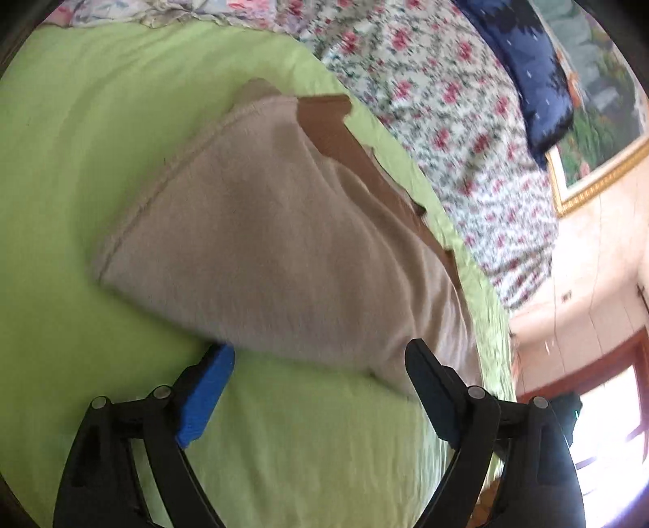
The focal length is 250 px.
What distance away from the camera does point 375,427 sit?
0.479 ft

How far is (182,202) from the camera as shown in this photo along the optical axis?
9.6cm

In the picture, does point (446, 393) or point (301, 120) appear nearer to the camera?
point (446, 393)

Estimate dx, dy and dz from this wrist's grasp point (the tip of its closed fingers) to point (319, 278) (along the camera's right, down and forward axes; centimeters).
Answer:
(-0.1, -3.1, 0.1)

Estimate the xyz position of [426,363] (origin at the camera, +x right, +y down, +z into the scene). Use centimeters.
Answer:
(4.2, 3.6, 8.8)

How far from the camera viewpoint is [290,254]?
0.125 metres

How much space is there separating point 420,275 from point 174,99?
0.263m

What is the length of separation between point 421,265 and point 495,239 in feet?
2.074

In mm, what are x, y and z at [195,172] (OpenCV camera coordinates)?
(-60, -48, 103)

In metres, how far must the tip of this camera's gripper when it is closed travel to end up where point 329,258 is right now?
0.045

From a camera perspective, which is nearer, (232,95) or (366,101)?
(232,95)

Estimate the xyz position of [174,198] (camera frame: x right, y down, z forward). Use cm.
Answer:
(-6.4, -3.2, 9.3)

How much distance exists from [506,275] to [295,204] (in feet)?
3.087

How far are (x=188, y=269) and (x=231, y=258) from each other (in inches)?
0.82

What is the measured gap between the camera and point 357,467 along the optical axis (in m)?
0.125

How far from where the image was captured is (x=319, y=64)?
0.342 meters

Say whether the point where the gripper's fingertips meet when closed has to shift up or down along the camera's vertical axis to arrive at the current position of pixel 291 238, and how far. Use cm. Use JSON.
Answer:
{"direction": "up", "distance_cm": 5.2}

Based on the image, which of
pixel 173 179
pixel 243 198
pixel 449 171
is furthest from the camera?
pixel 449 171

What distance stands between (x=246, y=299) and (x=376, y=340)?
0.266 feet

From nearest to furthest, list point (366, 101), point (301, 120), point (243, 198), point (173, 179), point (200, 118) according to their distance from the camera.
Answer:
1. point (173, 179)
2. point (243, 198)
3. point (200, 118)
4. point (301, 120)
5. point (366, 101)

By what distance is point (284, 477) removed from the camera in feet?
0.304

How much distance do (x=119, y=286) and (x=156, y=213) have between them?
0.033 metres

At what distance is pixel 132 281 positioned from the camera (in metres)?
0.076

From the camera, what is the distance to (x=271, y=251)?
119mm

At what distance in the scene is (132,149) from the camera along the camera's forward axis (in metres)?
0.102

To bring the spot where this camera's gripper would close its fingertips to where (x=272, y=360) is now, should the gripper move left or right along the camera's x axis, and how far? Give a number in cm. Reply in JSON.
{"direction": "left", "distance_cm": 2.5}

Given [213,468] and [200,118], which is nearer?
[213,468]
